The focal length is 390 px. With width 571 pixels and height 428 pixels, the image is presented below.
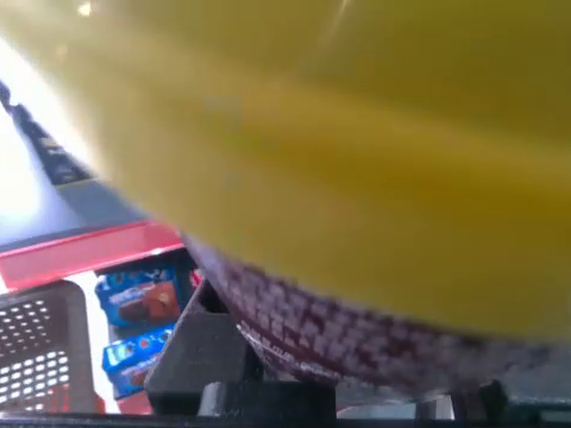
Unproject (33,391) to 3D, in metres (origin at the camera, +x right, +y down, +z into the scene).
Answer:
(-0.257, 0.182, 0.415)

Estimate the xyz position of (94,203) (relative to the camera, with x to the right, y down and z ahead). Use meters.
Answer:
(-0.209, -0.011, 0.444)

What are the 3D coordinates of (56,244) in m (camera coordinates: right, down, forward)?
(-0.225, 0.030, 0.400)

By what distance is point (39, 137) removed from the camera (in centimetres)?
41.2

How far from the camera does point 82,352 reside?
1.258ft

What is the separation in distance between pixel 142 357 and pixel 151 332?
5.6cm

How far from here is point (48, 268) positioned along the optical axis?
403 millimetres

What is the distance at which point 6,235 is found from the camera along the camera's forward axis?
0.400m

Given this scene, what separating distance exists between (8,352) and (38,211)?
0.149 m

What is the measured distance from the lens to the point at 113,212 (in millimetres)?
438

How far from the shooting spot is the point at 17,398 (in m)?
0.412

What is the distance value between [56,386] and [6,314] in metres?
0.090

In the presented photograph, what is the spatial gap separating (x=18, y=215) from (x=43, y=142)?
0.266 feet

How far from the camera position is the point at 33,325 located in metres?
0.421

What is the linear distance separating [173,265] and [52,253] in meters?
0.272

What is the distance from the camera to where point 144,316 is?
68.3 centimetres

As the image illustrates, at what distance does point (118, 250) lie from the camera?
0.427 meters
